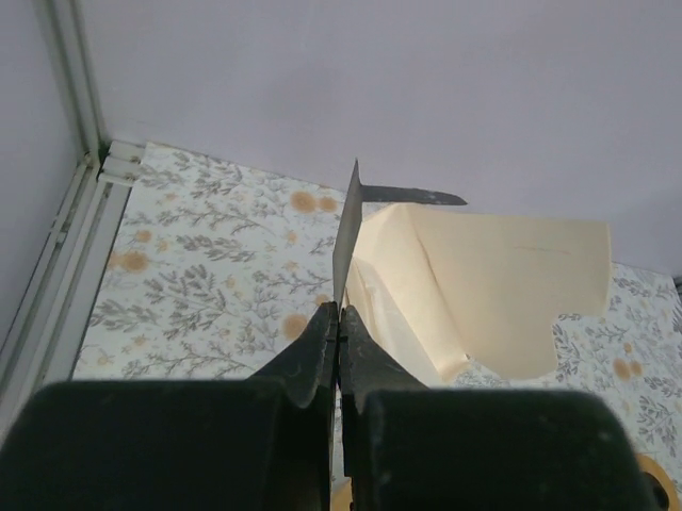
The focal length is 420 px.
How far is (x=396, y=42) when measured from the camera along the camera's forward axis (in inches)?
17.20

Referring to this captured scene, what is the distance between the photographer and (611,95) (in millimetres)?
490

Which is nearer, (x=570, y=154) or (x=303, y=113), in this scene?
(x=303, y=113)

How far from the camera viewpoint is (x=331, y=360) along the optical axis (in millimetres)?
92

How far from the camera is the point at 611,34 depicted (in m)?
0.421

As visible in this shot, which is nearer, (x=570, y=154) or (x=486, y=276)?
(x=486, y=276)

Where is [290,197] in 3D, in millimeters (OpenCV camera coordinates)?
(-81, -96, 645)

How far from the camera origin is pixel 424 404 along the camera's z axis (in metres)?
0.032

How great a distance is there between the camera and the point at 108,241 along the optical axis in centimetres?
52.4

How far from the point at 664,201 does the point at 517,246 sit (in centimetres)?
65.8

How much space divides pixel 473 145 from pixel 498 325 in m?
0.401

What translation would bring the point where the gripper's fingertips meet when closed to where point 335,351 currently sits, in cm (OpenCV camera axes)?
(0.0, 0.2, -5.1)

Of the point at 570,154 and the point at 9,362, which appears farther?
the point at 570,154

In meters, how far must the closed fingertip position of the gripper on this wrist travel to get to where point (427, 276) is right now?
0.129

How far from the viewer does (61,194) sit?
0.546 m

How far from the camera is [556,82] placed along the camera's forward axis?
47.6cm

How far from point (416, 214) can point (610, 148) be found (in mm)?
478

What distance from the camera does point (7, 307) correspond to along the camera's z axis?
18.17 inches

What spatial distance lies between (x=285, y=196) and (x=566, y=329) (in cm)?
55.0

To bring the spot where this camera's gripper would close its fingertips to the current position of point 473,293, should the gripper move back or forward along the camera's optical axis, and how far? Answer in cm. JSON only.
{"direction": "forward", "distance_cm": 9.4}

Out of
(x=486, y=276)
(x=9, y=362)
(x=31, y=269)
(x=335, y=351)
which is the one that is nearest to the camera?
(x=335, y=351)

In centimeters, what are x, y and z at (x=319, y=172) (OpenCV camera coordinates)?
(-3.6, -13.5, 64.7)

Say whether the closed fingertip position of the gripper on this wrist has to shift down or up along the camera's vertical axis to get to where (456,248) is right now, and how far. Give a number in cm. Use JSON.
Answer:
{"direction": "up", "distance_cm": 2.5}

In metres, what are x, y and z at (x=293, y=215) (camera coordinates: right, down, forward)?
(-0.074, -0.067, 0.633)

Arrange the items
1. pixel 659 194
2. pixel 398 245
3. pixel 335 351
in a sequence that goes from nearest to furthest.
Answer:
pixel 335 351
pixel 398 245
pixel 659 194

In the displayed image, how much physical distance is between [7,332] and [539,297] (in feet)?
1.779
